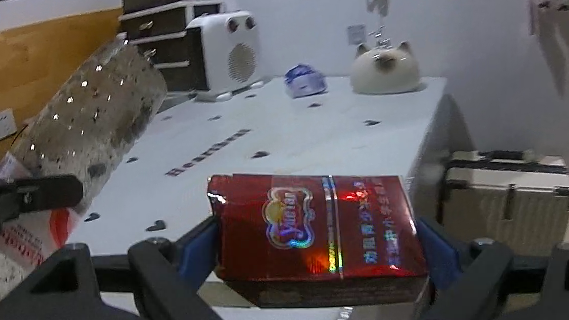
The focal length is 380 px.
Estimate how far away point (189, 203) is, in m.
0.476
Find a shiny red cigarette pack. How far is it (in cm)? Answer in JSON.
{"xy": [315, 227], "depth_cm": 12.7}
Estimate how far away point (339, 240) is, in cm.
12.4
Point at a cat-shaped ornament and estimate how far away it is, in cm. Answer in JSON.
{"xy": [384, 76], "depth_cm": 89.9}
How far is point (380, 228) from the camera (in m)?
0.128
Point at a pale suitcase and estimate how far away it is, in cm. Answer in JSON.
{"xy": [506, 199], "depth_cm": 84.5}
